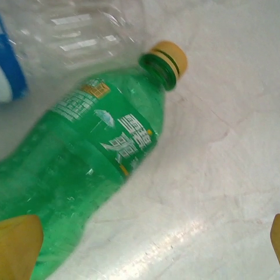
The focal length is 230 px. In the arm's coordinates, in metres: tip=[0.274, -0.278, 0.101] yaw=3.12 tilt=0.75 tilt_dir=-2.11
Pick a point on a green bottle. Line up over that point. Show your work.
Green bottle: pixel (93, 169)
Going straight down, the gripper lands at: (108, 208)
Gap right in the picture ≈ -0.022 m
Gap up in the picture ≈ 0.025 m
Picture right, in the arm's axes = (cos(yaw), sin(yaw)) = (cos(3.12), sin(3.12)) = (-1.000, 0.022)
Picture up, in the arm's axes = (-sin(yaw), cos(yaw)) = (-0.022, -1.000)
Move = gap right × picture right + gap up × picture up = -0.022 × (-1.000, 0.022) + 0.025 × (-0.022, -1.000) = (0.021, -0.025) m
New position = tip + move = (0.274, -0.278) + (0.021, -0.025) = (0.295, -0.303) m
Distance to move = √(0.021² + (-0.025)²) = 0.033 m
Lined up to begin with (within 0.02 m)? 0.033 ≥ 0.02, so no
